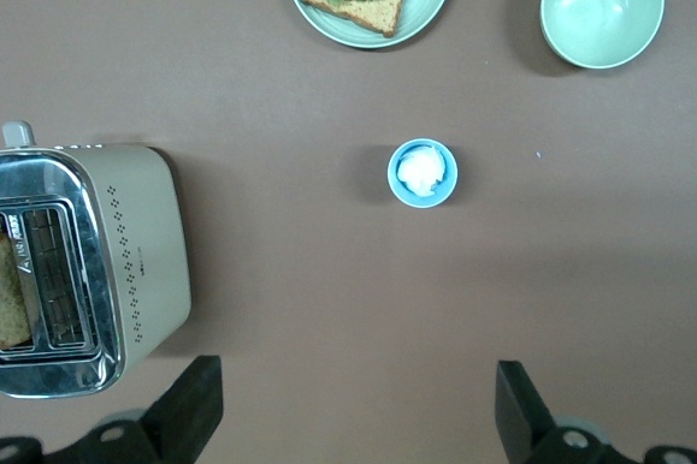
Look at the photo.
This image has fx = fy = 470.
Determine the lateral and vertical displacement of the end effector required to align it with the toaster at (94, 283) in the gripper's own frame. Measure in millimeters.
Go 274 mm left and 33 mm down.

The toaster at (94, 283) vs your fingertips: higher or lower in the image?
The toaster at (94, 283) is higher in the image.

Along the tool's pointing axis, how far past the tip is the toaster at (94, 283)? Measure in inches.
About 11.0 in along the axis.

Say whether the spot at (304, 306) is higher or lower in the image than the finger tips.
In the image, the spot at (304, 306) appears higher than the finger tips.

